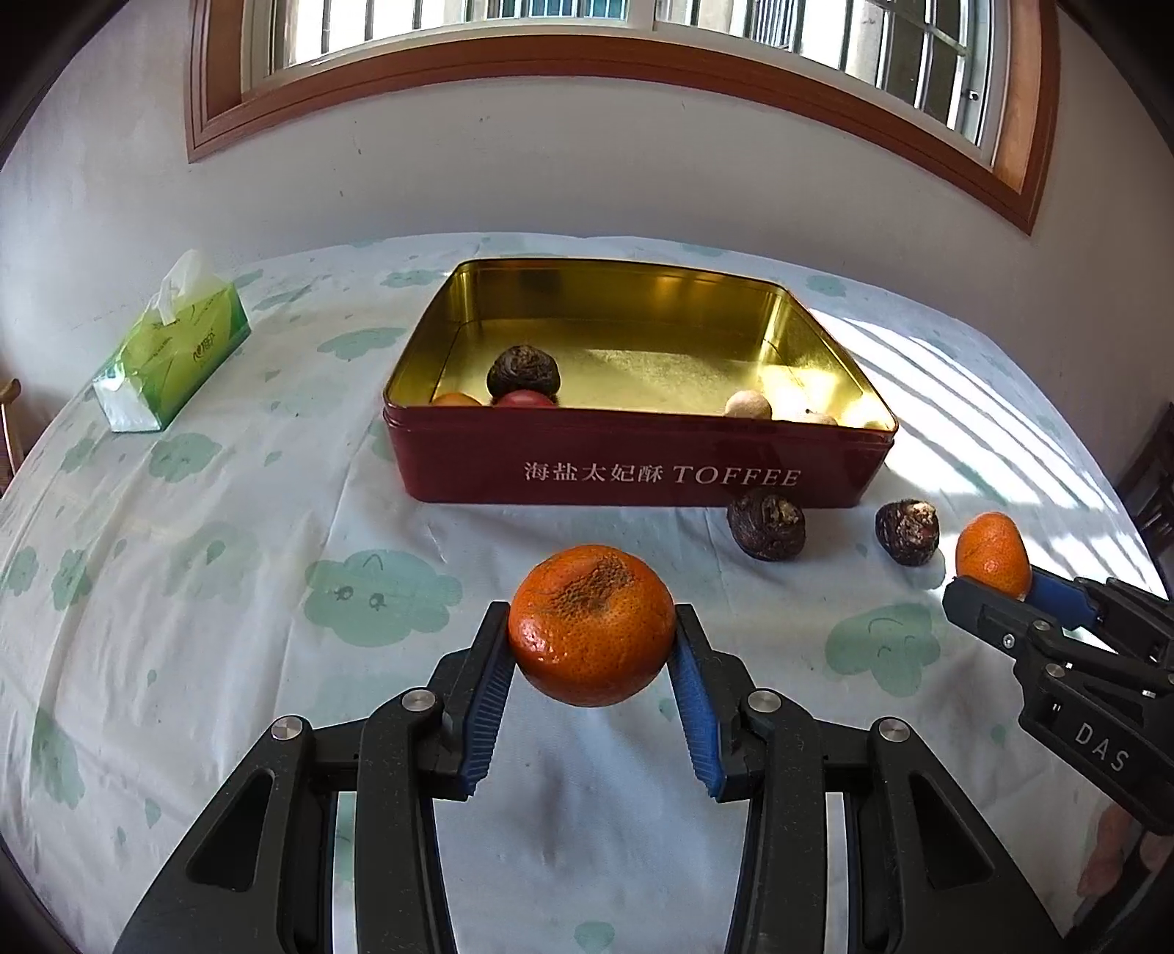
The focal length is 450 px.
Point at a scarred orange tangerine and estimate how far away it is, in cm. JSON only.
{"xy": [592, 633], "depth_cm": 9.7}
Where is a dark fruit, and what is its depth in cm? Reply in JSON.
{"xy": [523, 372], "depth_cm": 22.5}
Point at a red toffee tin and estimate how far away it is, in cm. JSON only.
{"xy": [638, 470], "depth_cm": 18.3}
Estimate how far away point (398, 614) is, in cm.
15.4
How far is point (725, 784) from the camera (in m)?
0.062
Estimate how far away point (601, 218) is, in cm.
55.5
